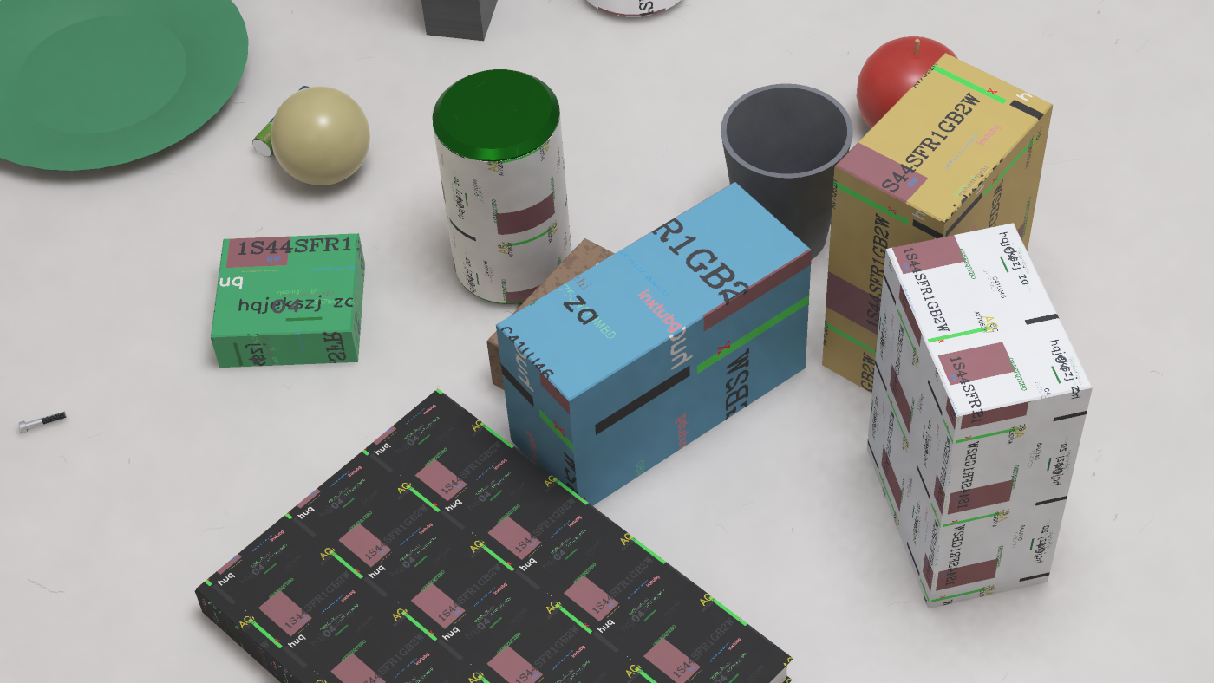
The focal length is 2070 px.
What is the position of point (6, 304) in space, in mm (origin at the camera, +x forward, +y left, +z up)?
(1159, 336, 21)

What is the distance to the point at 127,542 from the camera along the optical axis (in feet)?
3.46

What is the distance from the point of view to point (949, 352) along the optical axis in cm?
91.0

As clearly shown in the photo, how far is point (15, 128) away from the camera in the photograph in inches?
48.51

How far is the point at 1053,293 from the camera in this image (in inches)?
44.61

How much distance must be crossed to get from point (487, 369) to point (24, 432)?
0.25m

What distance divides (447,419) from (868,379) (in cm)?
22.1

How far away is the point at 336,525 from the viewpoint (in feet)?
3.38

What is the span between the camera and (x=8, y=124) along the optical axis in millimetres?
1235

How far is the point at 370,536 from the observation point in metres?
1.03

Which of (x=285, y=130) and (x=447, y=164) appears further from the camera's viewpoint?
(x=285, y=130)

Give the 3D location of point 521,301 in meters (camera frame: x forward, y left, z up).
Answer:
(1.138, 0.047, 0.022)

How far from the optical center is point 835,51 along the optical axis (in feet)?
4.13

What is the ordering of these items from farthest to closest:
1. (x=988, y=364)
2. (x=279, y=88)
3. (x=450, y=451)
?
1. (x=279, y=88)
2. (x=450, y=451)
3. (x=988, y=364)

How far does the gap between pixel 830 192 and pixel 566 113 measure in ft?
0.65

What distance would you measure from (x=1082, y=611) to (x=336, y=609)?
0.36 m

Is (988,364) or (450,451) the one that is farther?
(450,451)
